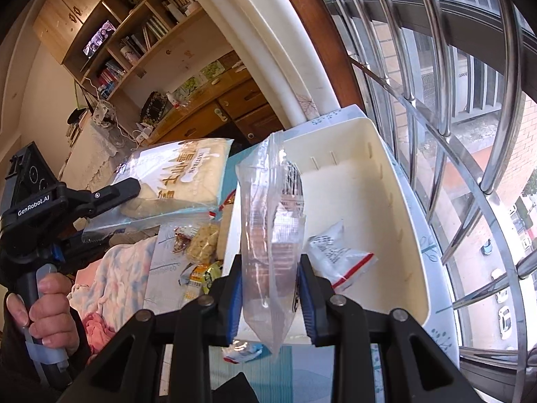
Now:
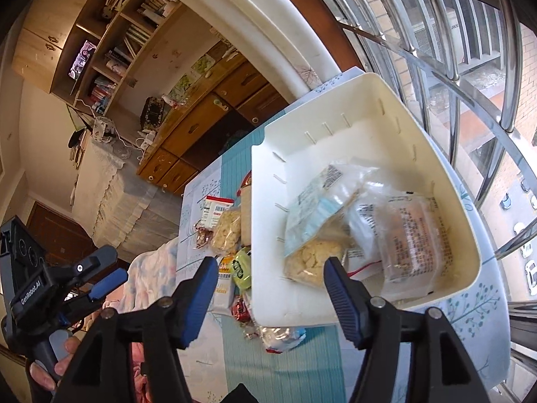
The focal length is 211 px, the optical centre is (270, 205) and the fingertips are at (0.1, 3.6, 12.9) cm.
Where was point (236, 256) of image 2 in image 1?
[209, 268]
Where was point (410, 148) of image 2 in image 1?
[388, 195]
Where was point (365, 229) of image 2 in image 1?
[328, 263]
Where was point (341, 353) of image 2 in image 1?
[292, 373]
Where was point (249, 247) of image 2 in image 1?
[222, 262]
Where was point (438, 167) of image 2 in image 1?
[407, 219]
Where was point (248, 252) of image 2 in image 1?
[220, 266]
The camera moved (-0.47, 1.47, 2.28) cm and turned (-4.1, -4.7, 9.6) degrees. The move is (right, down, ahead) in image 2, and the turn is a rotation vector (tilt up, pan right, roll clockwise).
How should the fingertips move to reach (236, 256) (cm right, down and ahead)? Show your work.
Same point in image 1: (209, 268)
Lens distortion: small
Without the rotation = (209, 268) rotated by (4.1, 4.7, -9.6) degrees = (238, 258)
Parallax in x = 238 − 236 = 2 px, too small to triangulate
Estimated depth ≈ 32.6 cm
Right of the camera ≈ -5.4 cm
Down from the camera ≈ 8.2 cm
From the fingertips = (right, down, depth) − fingertips = (-5.4, 8.2, 32.6) − (0.1, 3.6, 12.9) = (-5.5, 4.6, 19.7) cm
Between the fingers? no
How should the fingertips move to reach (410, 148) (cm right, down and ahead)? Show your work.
Same point in image 1: (388, 195)
Lens distortion: too large to triangulate
Estimated depth ≈ 25.0 cm
Right of the camera ≈ 20.5 cm
Down from the camera ≈ -8.3 cm
From the fingertips = (right, down, depth) − fingertips = (20.5, -8.3, 25.0) − (0.1, 3.6, 12.9) = (20.4, -11.9, 12.1) cm
Between the fingers? no
